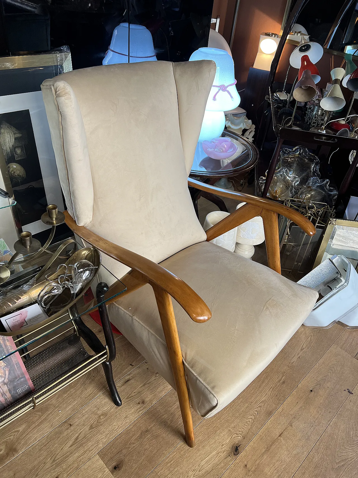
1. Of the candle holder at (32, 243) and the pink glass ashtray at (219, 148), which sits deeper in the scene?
The pink glass ashtray.
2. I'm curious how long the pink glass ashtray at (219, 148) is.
0.4 ft.
